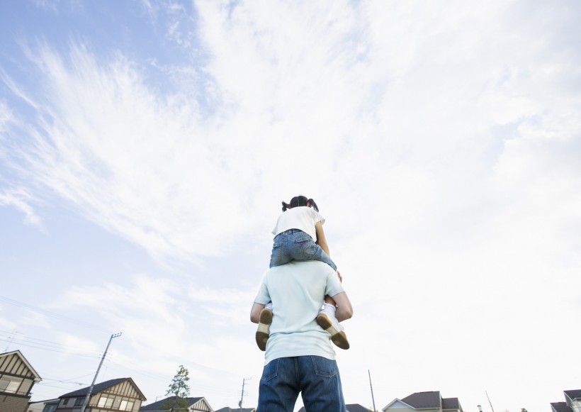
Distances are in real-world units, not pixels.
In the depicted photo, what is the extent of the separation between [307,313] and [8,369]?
45.7m

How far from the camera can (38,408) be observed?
4319 cm

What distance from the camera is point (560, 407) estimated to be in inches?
2263

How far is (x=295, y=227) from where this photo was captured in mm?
2709

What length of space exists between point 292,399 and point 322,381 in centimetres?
27

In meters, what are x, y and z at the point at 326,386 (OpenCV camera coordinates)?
(0.21, 1.05, 1.76)

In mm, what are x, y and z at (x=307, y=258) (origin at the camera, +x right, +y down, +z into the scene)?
(139, 421, 2426)

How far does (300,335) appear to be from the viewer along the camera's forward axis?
1.94 m

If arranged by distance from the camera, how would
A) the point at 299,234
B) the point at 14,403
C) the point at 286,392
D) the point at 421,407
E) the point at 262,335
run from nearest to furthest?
the point at 286,392
the point at 262,335
the point at 299,234
the point at 14,403
the point at 421,407

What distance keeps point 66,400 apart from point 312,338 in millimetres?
57206

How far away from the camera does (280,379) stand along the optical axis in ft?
5.85

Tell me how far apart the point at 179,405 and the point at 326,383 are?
37.5 m

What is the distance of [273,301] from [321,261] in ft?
1.66

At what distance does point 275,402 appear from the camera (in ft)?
5.78

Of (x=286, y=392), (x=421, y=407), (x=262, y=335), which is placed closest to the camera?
(x=286, y=392)

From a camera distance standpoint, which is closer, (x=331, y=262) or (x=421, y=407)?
(x=331, y=262)

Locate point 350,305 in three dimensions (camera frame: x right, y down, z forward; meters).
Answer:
(0.45, 0.74, 2.26)

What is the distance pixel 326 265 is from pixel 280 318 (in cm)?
57

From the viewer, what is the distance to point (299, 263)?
2.45 m

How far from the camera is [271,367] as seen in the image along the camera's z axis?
184cm

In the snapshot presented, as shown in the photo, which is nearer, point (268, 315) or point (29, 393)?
point (268, 315)

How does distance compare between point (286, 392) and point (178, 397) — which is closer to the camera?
point (286, 392)

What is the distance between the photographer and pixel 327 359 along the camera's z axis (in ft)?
6.11
